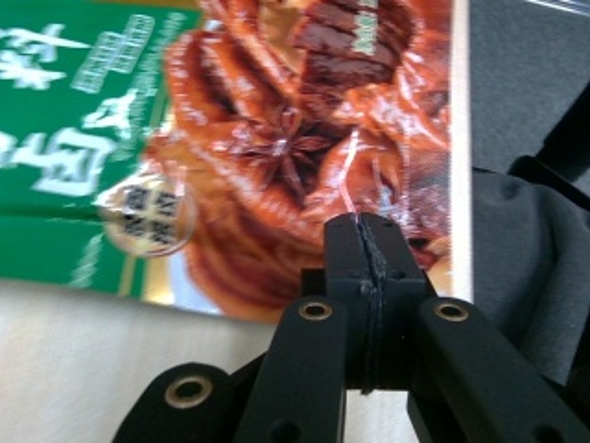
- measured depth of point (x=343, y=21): 5.8 inches
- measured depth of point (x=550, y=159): 14.4 inches
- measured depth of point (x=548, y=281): 8.5 inches
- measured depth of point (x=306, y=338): 2.5 inches
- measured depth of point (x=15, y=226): 4.6 inches
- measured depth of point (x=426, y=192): 5.2 inches
